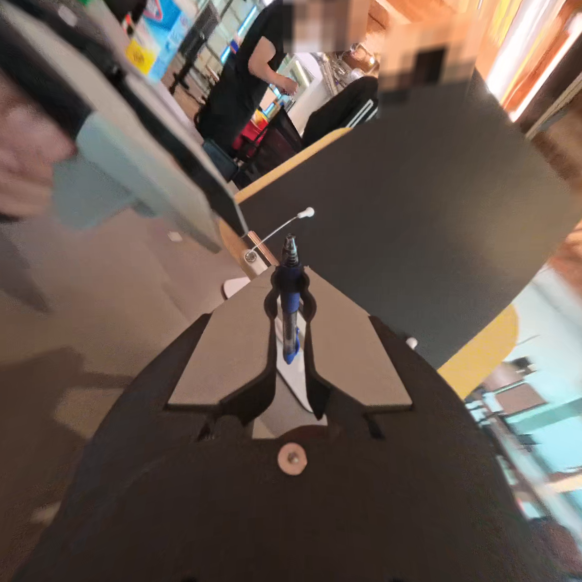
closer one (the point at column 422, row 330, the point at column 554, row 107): the point at column 422, row 330
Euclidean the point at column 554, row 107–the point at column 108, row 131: 164.6 inches
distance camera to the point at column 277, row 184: 11.3 inches
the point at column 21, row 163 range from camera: 4.8 inches
